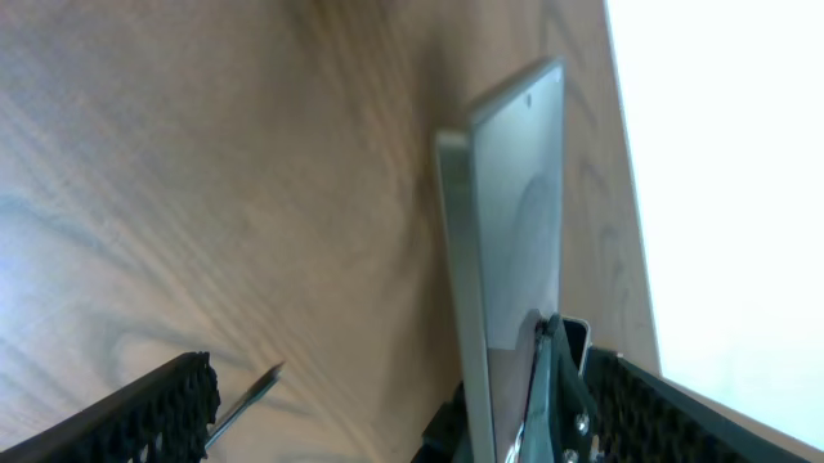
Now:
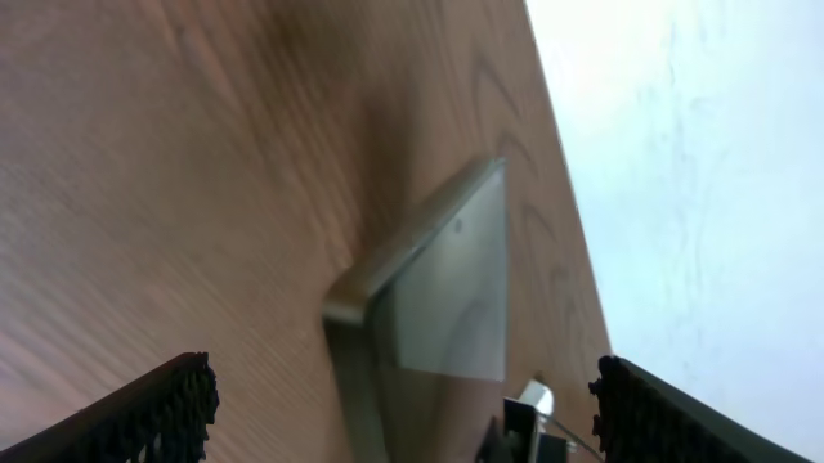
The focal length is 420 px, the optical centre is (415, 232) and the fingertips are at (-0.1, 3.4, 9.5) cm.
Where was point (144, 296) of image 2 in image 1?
[242, 214]
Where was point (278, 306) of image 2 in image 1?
[353, 236]
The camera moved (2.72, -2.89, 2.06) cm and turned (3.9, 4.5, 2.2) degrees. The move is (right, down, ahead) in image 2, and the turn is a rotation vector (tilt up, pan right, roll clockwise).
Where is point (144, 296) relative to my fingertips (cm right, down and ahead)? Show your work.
Match in image 1: (242, 214)
Lens distortion: small
With the camera's turn undone = (242, 214) rotated by (-3.9, -4.5, -2.2) degrees = (202, 250)
Shift in x = 202 - 144 = 58 px
Pixels from centre = 202 - 415 = -213 px
Depth = (focal length * move right - pixels from centre * move ahead) / shift = (420 * 2.72 - (-213) * 2.06) / 58 = (1142.4 - (-438.78)) / 58 = 1581.18 / 58 = 27.3 cm
Right of the camera ≈ -17.8 cm
Down from the camera ≈ 4.2 cm
Offset = (right, down, depth) - fingertips = (-17.8, 4.2, 27.3) - (-0.1, 3.4, 9.5) = (-17.7, 0.8, 17.8) cm
Between the fingers? no
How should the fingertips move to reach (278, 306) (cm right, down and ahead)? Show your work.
Match in image 1: (353, 236)
Lens distortion: small
With the camera's turn undone = (353, 236) rotated by (-3.9, -4.5, -2.2) degrees = (319, 268)
Shift in x = 319 - 278 = 41 px
Pixels from centre = 319 - 415 = -96 px
Depth = (focal length * move right - pixels from centre * move ahead) / shift = (420 * 2.72 - (-96) * 2.06) / 41 = (1142.4 - (-197.76)) / 41 = 1340.16 / 41 = 32.7 cm
Right of the camera = (x - centre x) * depth / focal length = (278 - 415) * 32.7 / 420 = -10.7 cm
Down from the camera = (y - centre y) * depth / focal length = (306 - 232) * 32.7 / 420 = 5.8 cm
Offset = (right, down, depth) - fingertips = (-10.7, 5.8, 32.7) - (-0.1, 3.4, 9.5) = (-10.6, 2.4, 23.2) cm
Between the fingers? no
